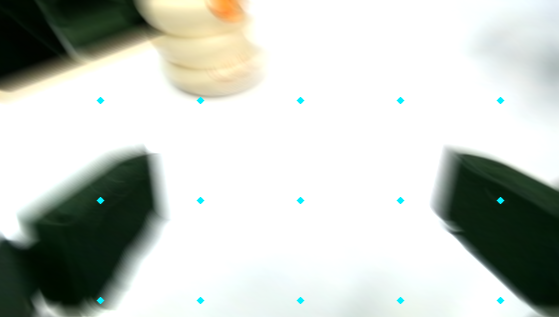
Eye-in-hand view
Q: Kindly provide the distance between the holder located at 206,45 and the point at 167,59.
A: 58 millimetres.
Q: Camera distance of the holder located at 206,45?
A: 267 millimetres.
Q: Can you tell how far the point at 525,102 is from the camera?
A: 255 millimetres.
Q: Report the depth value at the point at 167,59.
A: 298 millimetres.
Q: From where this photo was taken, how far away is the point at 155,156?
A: 243 millimetres.
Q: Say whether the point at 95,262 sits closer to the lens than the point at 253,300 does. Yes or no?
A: Yes.
